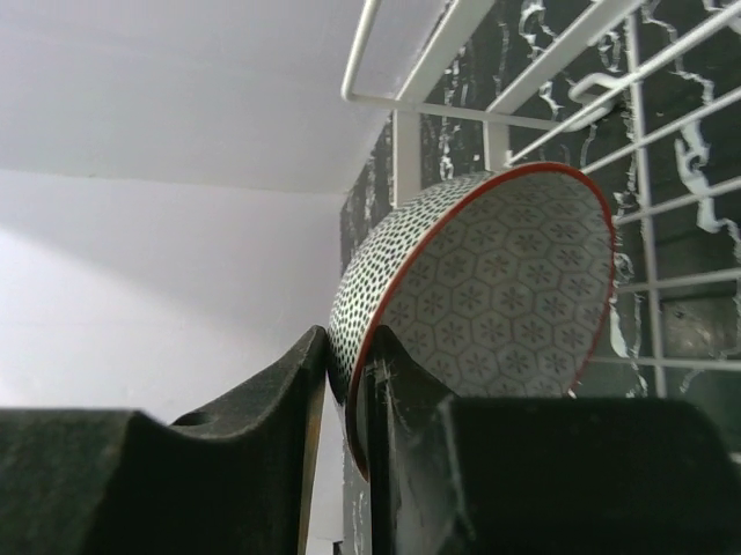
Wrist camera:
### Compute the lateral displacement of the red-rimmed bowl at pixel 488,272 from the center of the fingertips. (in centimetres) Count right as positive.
5.8

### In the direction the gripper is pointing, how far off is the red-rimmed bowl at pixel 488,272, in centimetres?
4.2

